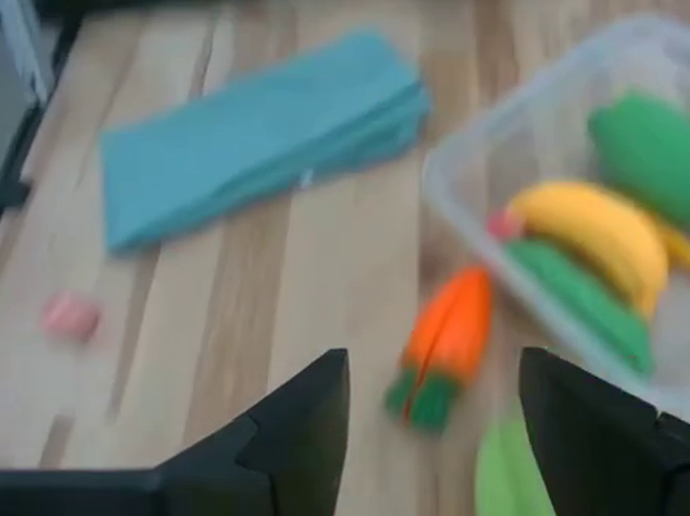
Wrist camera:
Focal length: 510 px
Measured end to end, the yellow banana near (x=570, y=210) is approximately 3.2 inches.
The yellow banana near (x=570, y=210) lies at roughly 10.7 inches from the camera.
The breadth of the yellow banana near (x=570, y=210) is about 1.5 inches.
